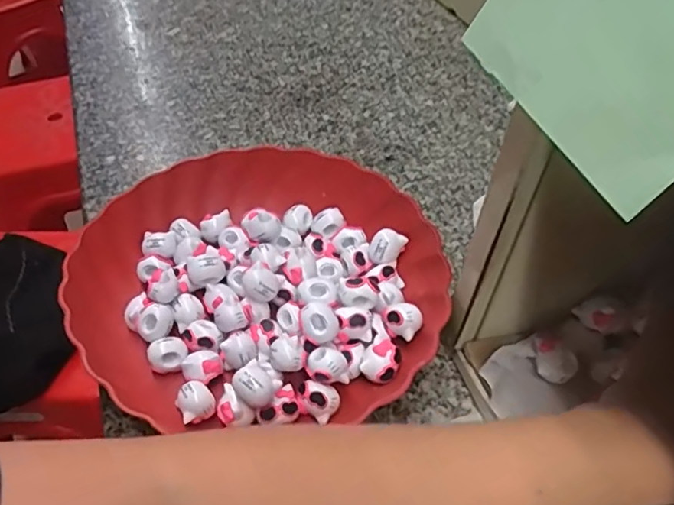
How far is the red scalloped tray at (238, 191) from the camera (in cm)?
38.7
